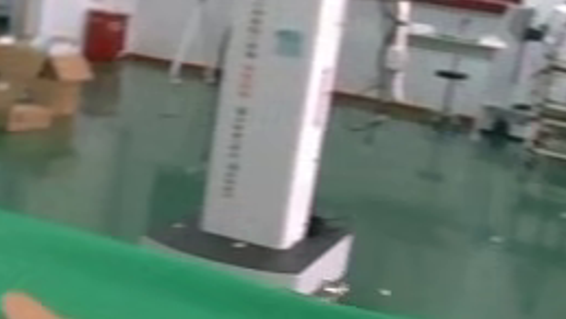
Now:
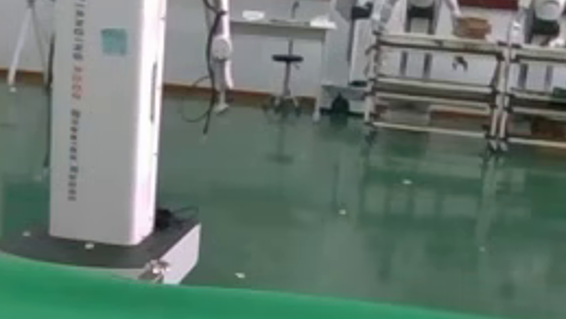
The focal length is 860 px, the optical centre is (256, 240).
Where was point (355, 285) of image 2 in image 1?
[502, 317]
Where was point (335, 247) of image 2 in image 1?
[484, 275]
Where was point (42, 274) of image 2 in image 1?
[215, 280]
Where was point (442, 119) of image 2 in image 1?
out of view
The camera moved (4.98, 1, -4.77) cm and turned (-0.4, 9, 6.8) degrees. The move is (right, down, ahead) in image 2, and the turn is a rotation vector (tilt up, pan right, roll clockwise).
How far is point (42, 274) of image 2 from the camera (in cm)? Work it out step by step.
In image 1: (215, 280)
Lens distortion: small
With the camera's turn undone = (215, 280) rotated by (0.4, -9, -6.8) degrees = (83, 288)
Shift in x = 83 - 42 = 41 px
Pixels from centre = 83 - 256 = -173 px
Depth = (focal length * move right - pixels from centre * move ahead) / shift = (860 * 4.98 - (-173) * (-4.77)) / 41 = (4282.8 - 825.21) / 41 = 3457.59 / 41 = 84.3 cm
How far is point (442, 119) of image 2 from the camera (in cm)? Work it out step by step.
In image 1: out of view, so can't triangulate
Depth: about 626.0 cm
